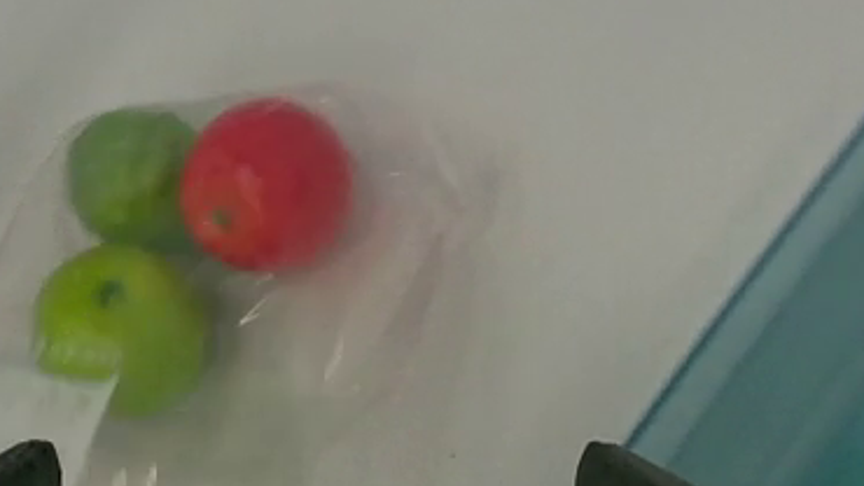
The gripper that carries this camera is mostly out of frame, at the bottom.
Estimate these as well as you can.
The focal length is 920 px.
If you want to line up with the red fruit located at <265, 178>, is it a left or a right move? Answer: left
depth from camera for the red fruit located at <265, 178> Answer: 40.1 centimeters
